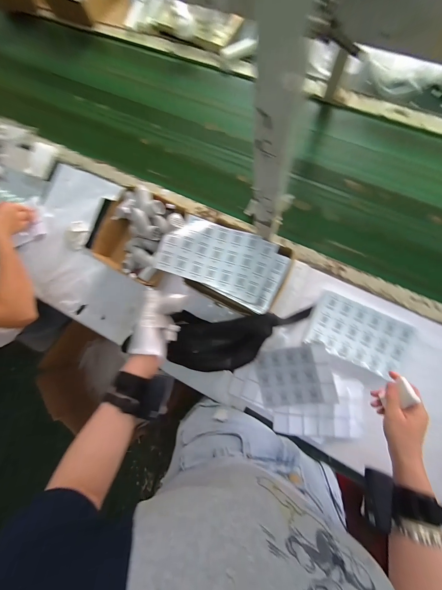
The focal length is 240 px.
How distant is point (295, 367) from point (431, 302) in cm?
34.6

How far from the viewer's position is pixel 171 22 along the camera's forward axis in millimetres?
727

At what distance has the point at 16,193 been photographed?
828 millimetres

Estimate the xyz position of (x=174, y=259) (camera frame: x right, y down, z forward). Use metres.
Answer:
(-0.098, -0.075, 0.509)

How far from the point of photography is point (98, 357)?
3.848ft

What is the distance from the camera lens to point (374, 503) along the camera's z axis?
1.114 feet

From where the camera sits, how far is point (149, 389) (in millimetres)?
410

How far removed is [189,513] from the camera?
0.633ft

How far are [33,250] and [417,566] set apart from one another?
1.044 meters

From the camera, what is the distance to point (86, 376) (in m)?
1.092

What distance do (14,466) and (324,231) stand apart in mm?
2307

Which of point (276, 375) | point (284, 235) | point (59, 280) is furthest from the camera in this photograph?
point (59, 280)

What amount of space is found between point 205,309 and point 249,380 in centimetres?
21.0

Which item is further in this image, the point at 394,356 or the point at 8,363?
the point at 8,363

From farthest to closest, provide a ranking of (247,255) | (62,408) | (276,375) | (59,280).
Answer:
(62,408), (59,280), (276,375), (247,255)

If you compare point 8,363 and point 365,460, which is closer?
point 365,460

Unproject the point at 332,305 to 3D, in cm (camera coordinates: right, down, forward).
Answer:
(26.3, 2.4, 56.3)

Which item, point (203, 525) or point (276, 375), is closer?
point (203, 525)

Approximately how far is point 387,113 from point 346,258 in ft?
1.291

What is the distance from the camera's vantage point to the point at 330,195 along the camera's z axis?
608 mm

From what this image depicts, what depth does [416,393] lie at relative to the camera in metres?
0.387

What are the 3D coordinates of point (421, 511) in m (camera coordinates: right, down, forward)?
(0.265, 0.285, 0.316)

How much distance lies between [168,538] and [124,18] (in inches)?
48.80
